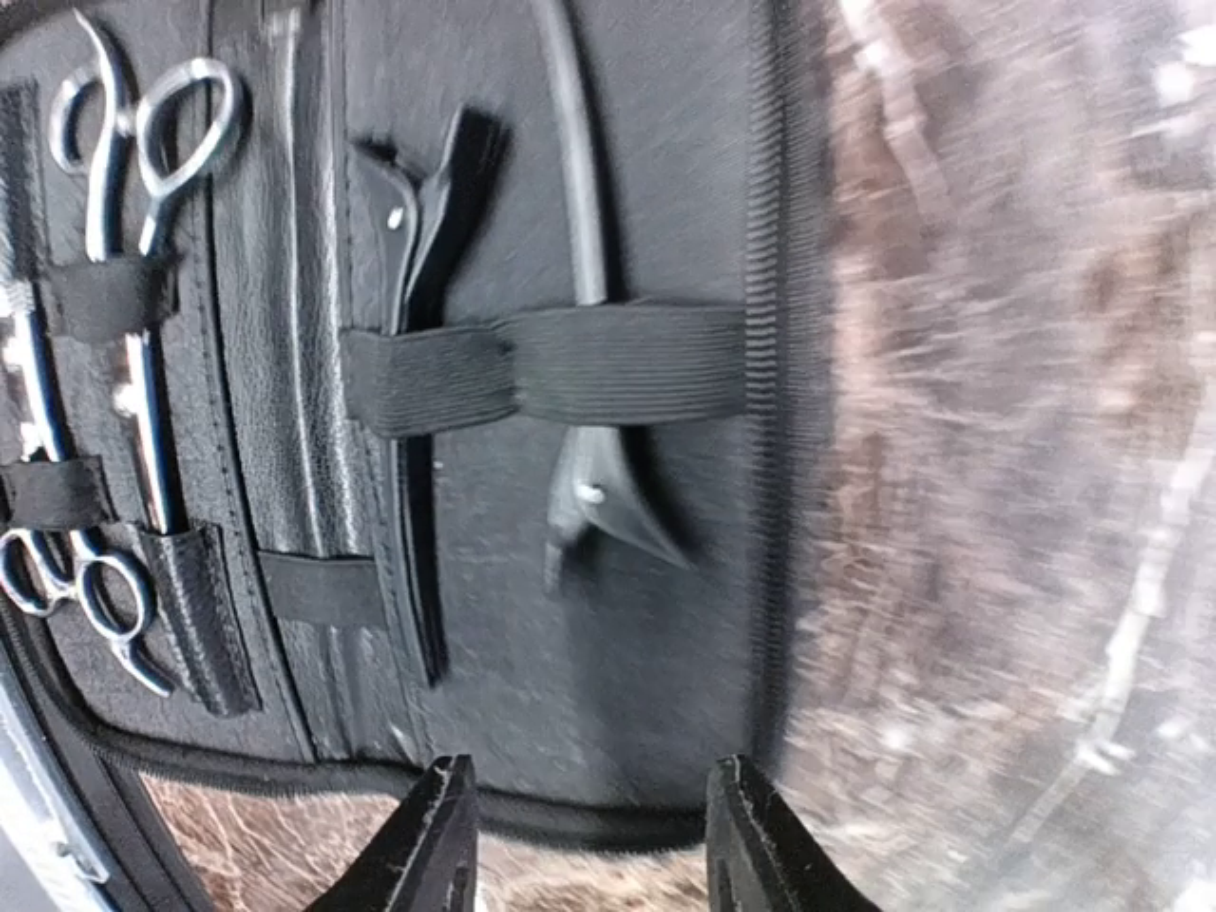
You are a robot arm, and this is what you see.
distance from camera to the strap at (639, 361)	118 millimetres.
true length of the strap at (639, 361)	80 millimetres.
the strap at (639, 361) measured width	20 millimetres.
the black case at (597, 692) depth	146 millimetres.
